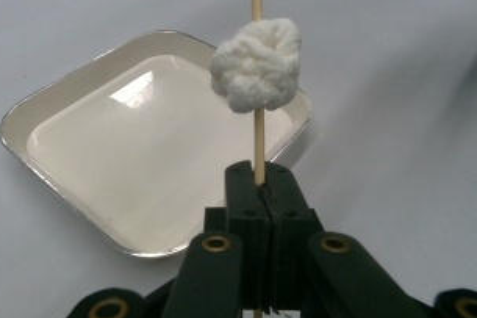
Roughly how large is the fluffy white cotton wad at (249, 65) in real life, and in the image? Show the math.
True size ≈ 2.3 cm
Opposite edges: (211, 65), (297, 65)
Size in the image = 297 − 211 = 86 px
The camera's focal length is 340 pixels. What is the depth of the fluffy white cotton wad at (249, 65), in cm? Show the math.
Distance from the camera = focal length × true size ÷ size in the image = 340 × 2.3 ÷ 86 = 9.1 cm
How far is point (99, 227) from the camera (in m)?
0.16
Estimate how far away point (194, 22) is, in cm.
30.7
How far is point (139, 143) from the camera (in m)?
0.21
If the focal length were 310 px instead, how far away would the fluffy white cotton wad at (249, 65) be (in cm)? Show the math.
Distance from the camera = focal length × true size ÷ size in the image = 310 × 2.3 ÷ 86 = 8.3 cm
